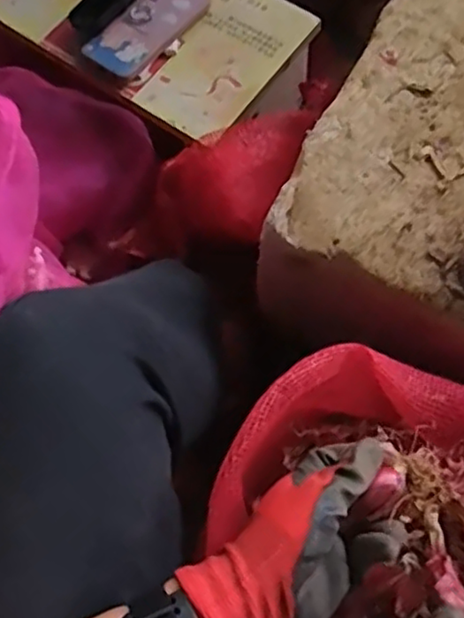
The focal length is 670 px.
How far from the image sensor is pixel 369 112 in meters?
0.616

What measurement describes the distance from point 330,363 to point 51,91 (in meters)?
0.514

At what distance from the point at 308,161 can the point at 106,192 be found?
0.947ft

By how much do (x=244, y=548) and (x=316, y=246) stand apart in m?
0.292

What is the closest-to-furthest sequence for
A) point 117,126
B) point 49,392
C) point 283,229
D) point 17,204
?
point 49,392 < point 17,204 < point 283,229 < point 117,126

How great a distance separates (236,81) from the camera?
31.25 inches

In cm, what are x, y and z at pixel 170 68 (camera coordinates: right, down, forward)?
(-7.5, -29.3, 80.6)

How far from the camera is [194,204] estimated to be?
0.706 m

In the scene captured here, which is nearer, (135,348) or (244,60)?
(135,348)

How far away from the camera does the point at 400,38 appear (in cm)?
64.6

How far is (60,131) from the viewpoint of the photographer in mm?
768

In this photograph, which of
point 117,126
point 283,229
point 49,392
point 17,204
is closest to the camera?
point 49,392

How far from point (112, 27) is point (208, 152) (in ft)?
0.759

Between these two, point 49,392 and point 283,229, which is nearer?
point 49,392

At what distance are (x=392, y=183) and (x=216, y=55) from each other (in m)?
0.340

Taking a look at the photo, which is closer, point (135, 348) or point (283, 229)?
point (135, 348)

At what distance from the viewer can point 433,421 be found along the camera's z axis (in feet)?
1.638

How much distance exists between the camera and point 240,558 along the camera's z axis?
0.356 metres

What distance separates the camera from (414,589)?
45.6 cm

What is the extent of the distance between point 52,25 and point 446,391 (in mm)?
668

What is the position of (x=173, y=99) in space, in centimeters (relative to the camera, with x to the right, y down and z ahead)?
(-7.0, -25.1, 79.1)

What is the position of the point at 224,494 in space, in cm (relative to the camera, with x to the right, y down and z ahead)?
(-0.5, 12.1, 43.3)

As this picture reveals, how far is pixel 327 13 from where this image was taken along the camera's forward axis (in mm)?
1009
